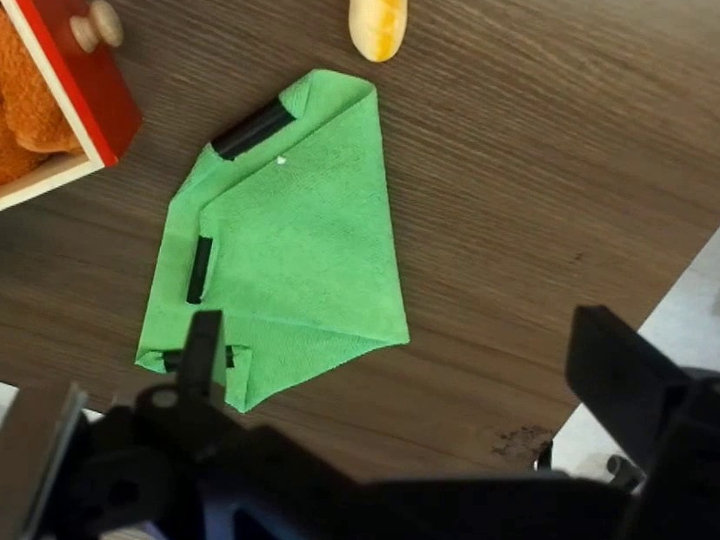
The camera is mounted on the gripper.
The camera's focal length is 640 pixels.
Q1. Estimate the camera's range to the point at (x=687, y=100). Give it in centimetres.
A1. 39.4 cm.

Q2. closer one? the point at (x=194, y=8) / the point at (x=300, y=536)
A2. The point at (x=300, y=536).

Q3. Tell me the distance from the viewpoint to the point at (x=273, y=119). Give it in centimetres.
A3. 37.4 cm.

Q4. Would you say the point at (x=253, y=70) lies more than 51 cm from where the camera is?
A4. No.

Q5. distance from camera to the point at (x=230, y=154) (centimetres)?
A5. 38.4 cm.

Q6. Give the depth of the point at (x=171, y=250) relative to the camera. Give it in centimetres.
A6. 42.3 cm.

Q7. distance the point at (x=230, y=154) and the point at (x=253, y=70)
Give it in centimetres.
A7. 5.1 cm.

